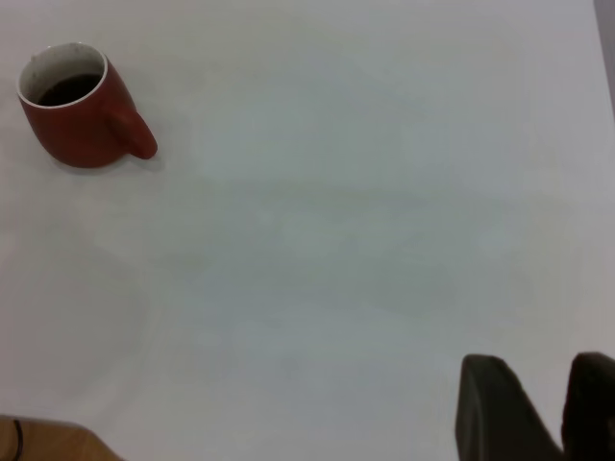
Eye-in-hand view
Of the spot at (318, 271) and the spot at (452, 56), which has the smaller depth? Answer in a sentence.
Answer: Between the spot at (318, 271) and the spot at (452, 56), the one more in the foreground is the spot at (318, 271).
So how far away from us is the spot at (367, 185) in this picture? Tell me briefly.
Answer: The spot at (367, 185) sits 565 millimetres from the camera.
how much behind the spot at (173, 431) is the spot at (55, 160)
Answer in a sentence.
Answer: Taking the spot at (173, 431) as the reference, the spot at (55, 160) is farther away by 129 millimetres.
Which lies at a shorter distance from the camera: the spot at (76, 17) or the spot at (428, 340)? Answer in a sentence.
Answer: Depth-wise, of the spot at (76, 17) and the spot at (428, 340), the nearer is the spot at (428, 340).
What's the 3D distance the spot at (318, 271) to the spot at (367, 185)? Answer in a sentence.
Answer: The 3D distance between the spot at (318, 271) and the spot at (367, 185) comes to 103 millimetres.
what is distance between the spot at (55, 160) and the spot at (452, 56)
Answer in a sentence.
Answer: The spot at (452, 56) lies at a distance from the spot at (55, 160) of about 431 millimetres.
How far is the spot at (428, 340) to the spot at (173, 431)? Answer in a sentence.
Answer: Measured in 3D, the distance from the spot at (428, 340) to the spot at (173, 431) is 217 millimetres.
